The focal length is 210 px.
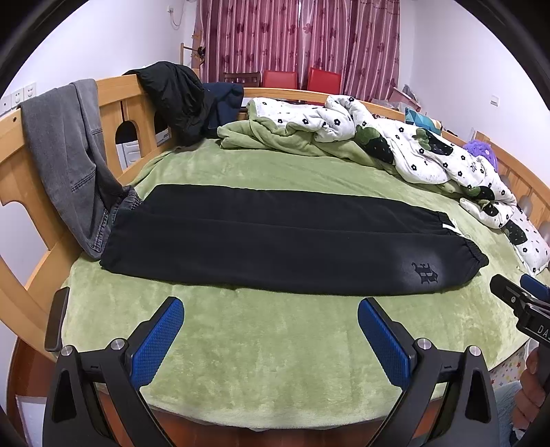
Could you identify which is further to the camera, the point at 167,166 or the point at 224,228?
the point at 167,166

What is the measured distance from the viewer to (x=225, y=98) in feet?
2.97

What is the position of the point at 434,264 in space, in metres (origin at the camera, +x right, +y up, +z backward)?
(0.374, -0.060, -0.380)

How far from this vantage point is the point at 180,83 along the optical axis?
638 mm

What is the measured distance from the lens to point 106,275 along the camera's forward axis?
0.32 m

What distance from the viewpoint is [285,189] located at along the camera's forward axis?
587 mm

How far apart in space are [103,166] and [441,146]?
1.25 m

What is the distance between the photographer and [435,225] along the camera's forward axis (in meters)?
0.51

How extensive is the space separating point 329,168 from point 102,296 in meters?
0.79

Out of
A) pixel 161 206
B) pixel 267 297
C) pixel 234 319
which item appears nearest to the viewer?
pixel 234 319

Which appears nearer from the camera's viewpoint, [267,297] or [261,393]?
[261,393]

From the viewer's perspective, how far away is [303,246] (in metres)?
0.40

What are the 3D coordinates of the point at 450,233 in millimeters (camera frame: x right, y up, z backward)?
(538, 15, -467)

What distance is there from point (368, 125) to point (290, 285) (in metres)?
0.78

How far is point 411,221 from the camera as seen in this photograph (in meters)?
0.51

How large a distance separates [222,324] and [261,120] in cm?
82.4

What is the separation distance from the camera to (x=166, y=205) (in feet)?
1.63

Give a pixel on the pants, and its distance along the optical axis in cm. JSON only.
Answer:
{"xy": [275, 241], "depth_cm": 41.1}

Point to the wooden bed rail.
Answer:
[113,93]
